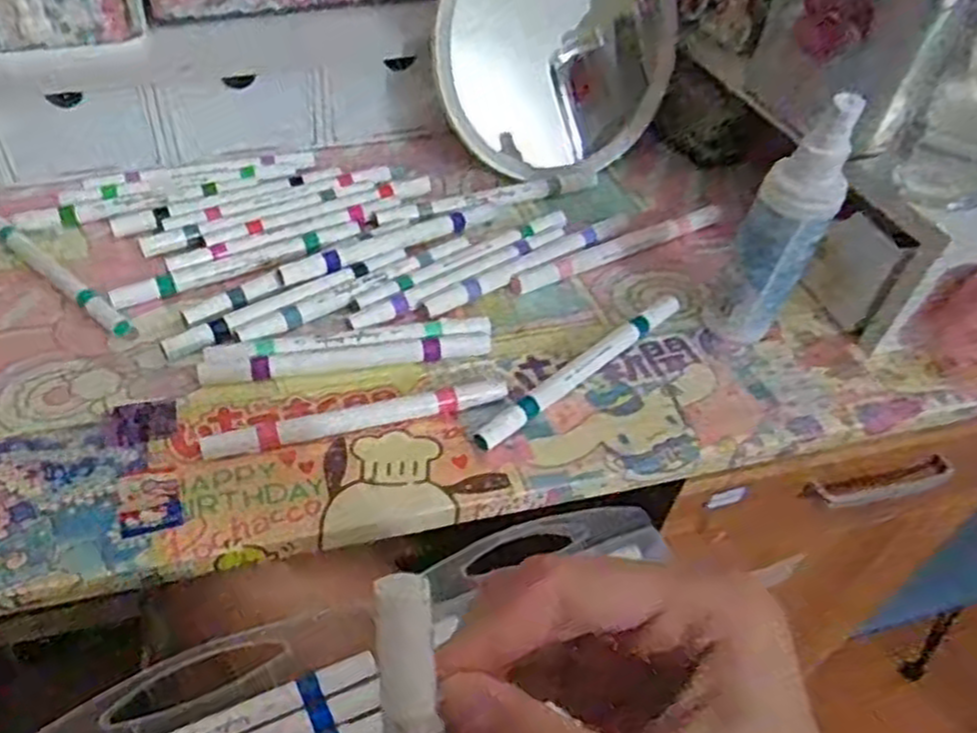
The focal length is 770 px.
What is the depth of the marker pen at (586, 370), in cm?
42.8
